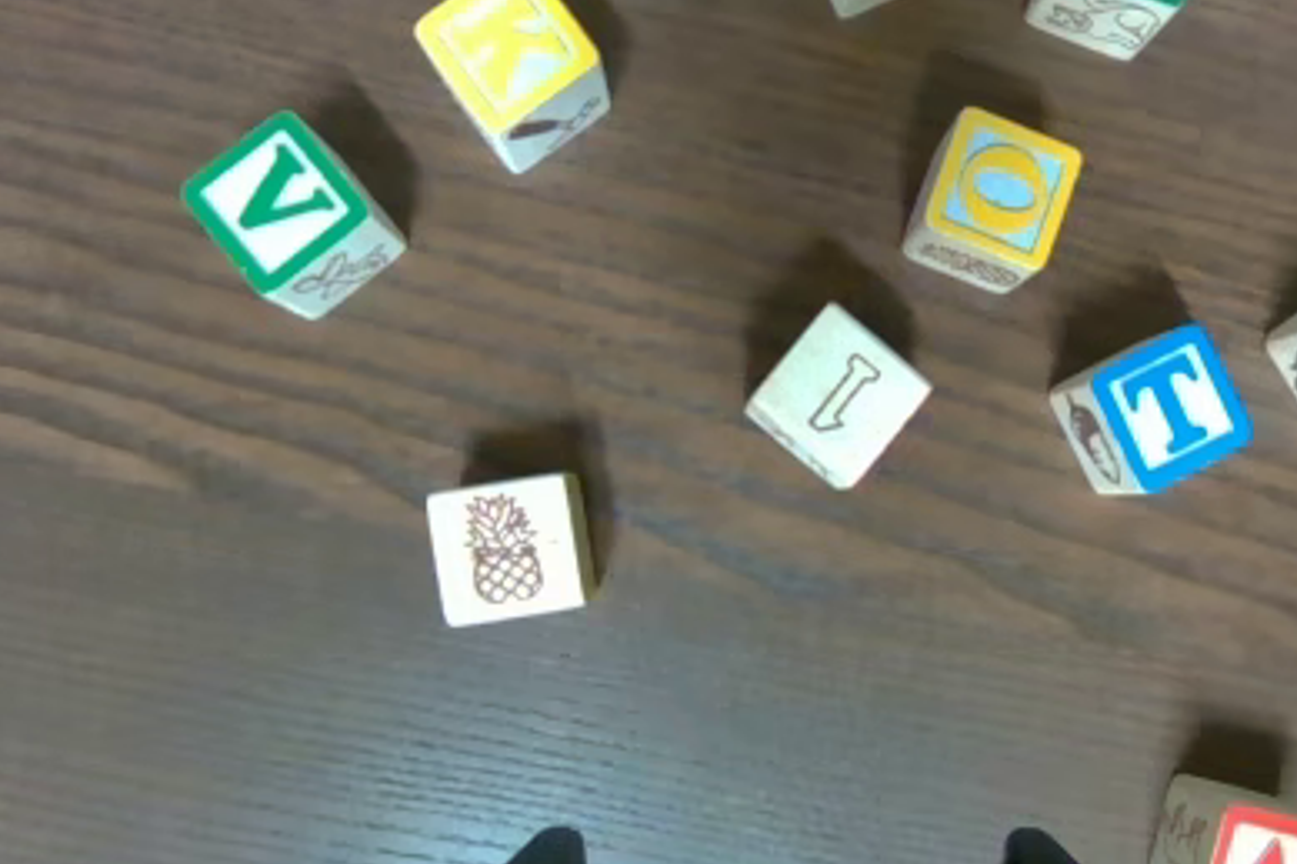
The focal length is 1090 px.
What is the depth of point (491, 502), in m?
0.236
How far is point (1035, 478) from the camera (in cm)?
27.6
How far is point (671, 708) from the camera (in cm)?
26.9
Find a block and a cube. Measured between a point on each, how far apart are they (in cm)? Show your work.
Block: at (501, 38), depth ≈ 23.5 cm
Cube: at (281, 205), depth ≈ 23.2 cm
Gap in the image plane ≈ 6.0 cm
Depth gap = 23.5 − 23.2 = 0.3 cm
Total distance = √(gap in the image plane² + depth gap²) = √(6.0² + 0.3²) = 6.0 cm
